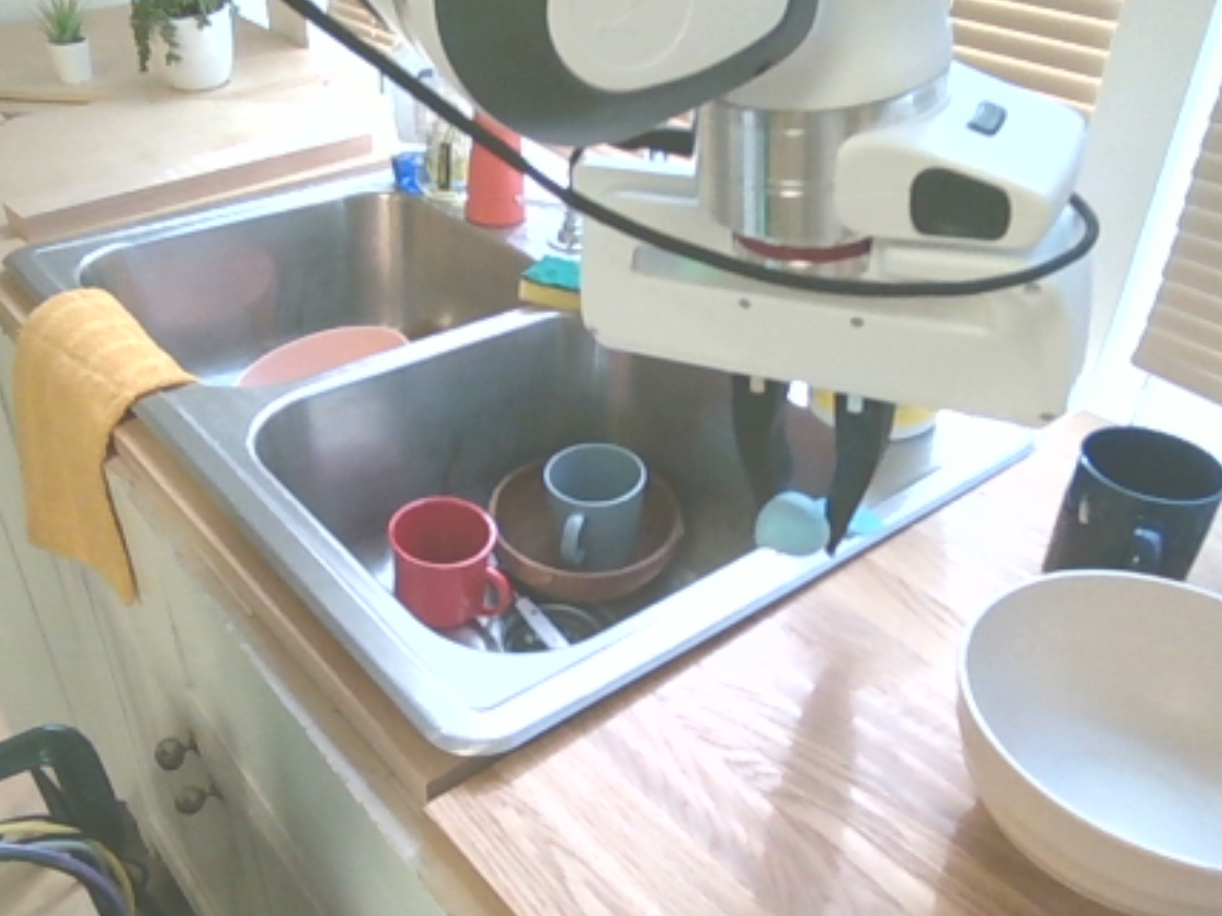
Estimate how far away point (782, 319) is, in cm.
44.3
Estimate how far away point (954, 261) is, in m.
0.384
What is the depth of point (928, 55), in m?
0.355
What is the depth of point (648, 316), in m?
0.478
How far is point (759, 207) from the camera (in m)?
0.386
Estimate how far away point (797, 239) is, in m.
0.403
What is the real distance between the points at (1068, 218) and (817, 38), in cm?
10.9
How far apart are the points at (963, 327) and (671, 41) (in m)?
0.164
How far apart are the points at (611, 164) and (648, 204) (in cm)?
2.8
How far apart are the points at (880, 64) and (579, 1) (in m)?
0.110
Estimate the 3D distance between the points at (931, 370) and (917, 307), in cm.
2.7
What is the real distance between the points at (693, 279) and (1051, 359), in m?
0.137
